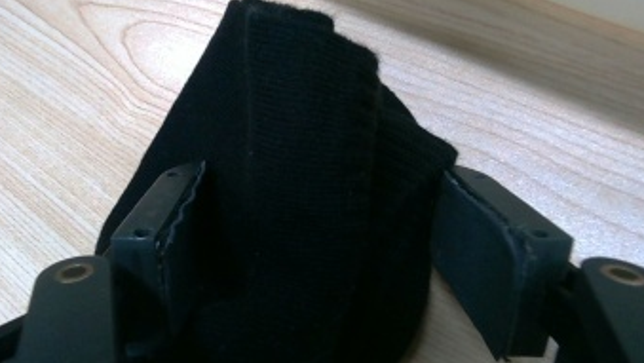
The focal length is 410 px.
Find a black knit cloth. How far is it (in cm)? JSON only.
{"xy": [327, 164], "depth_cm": 8.2}
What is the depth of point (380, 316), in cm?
8.8
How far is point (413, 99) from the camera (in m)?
0.120
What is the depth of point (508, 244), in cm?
6.8
